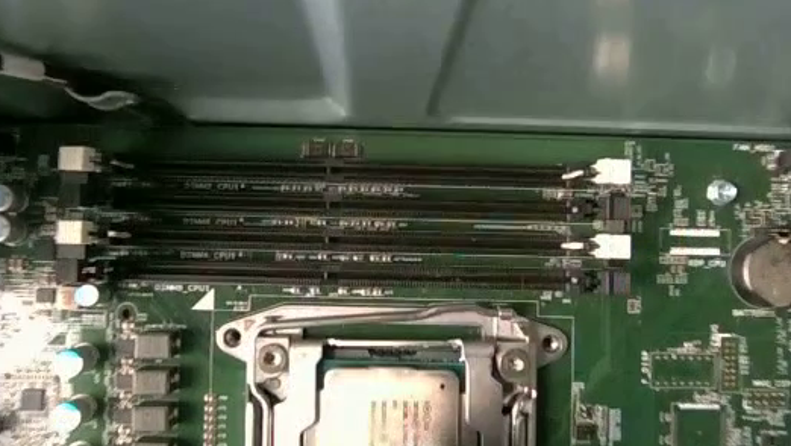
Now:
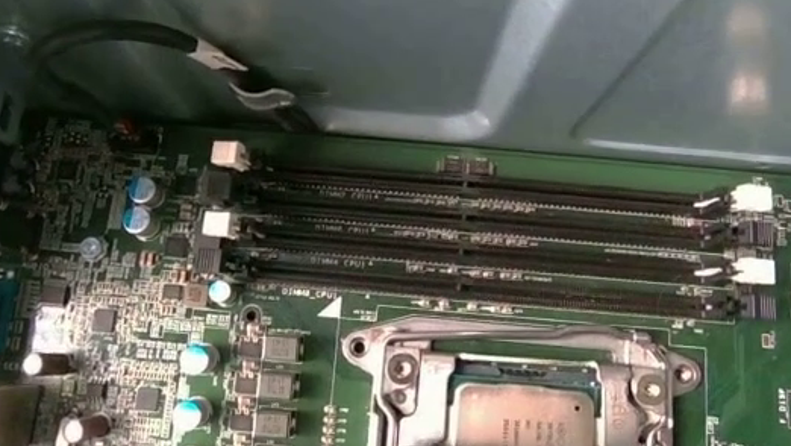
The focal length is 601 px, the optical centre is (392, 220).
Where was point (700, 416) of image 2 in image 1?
[566, 382]
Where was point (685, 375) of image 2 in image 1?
[553, 344]
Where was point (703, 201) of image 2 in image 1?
[570, 173]
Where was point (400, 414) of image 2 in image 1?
[275, 400]
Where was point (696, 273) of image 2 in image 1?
[562, 246]
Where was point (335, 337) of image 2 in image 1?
[210, 329]
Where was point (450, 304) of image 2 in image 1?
[321, 289]
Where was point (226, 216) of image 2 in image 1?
[78, 225]
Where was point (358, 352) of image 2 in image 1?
[233, 342]
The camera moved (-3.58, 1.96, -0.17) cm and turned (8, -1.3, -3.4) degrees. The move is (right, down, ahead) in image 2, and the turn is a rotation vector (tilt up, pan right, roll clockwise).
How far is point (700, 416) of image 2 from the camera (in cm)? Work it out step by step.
Match in image 1: (566, 382)
Lens distortion: small
Without the rotation = (566, 382) rotated by (-8, 1.3, 3.4) degrees = (577, 489)
Disparity in x = 577 - 700 = -123 px
Pixels from centre = 577 - 392 = 185 px
Depth = (focal length * move right - pixels from centre * move ahead) / disparity = (601 * (-3.58) - 185 * (-0.17)) / (-123) = (-2151.58 - (-31.45)) / (-123) = -2120.13 / (-123) = 17.2 cm
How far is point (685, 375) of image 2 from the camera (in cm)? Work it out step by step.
Match in image 1: (553, 344)
Lens distortion: small
Without the rotation = (553, 344) rotated by (-8, 1.3, 3.4) degrees = (564, 446)
Disparity in x = 564 - 685 = -121 px
Pixels from centre = 564 - 392 = 172 px
Depth = (focal length * move right - pixels from centre * move ahead) / disparity = (601 * (-3.58) - 172 * (-0.17)) / (-121) = (-2151.58 - (-29.24)) / (-121) = -2122.34 / (-121) = 17.5 cm
